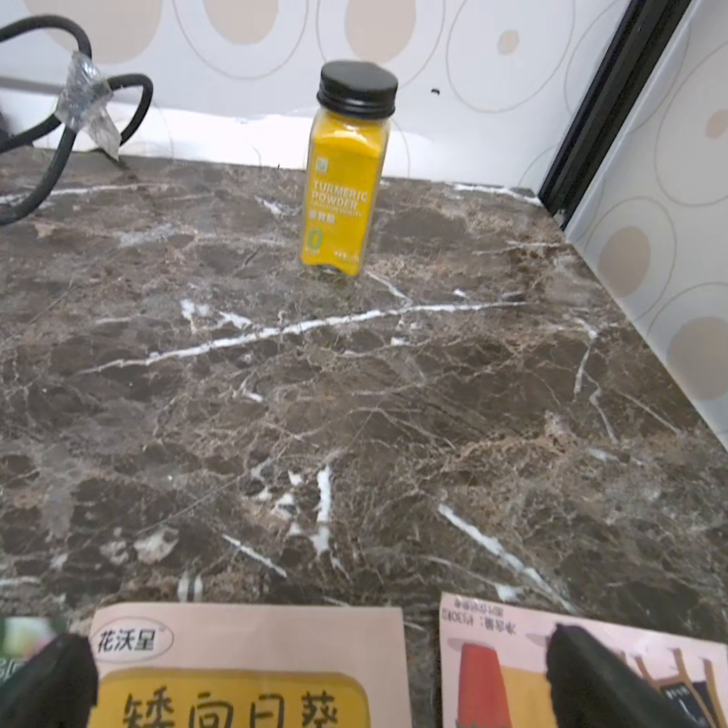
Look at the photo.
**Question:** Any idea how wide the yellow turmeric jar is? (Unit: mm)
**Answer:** 41 mm

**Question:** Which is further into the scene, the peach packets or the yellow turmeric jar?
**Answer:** The yellow turmeric jar

